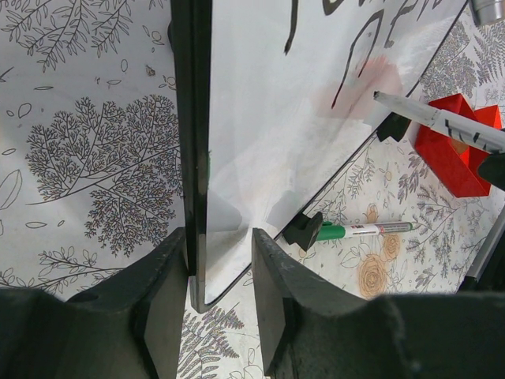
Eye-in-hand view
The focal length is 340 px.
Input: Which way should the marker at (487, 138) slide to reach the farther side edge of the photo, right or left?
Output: left
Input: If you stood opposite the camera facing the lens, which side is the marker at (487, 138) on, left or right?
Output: left
